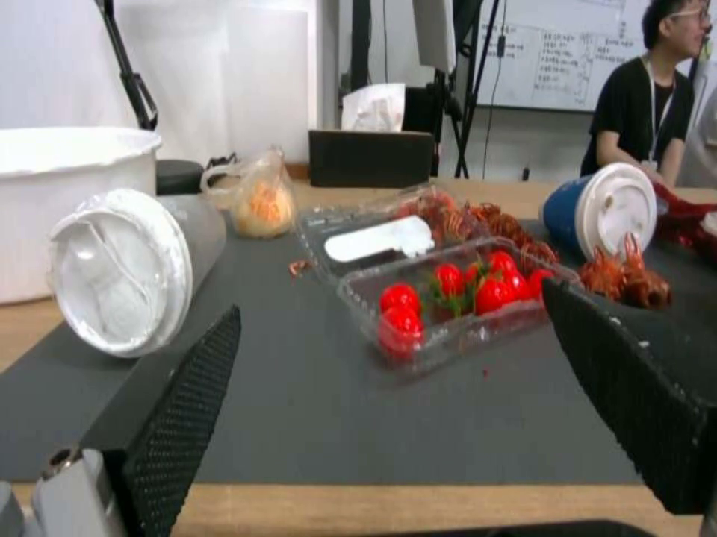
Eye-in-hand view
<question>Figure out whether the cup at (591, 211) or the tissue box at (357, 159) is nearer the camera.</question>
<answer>Should be the cup.</answer>
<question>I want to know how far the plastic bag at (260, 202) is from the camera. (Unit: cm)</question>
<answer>Around 44.4 centimetres.</answer>
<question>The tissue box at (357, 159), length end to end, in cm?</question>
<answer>22.6 centimetres, roughly.</answer>
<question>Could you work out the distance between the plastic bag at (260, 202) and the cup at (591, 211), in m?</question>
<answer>My estimate is 0.377 metres.</answer>
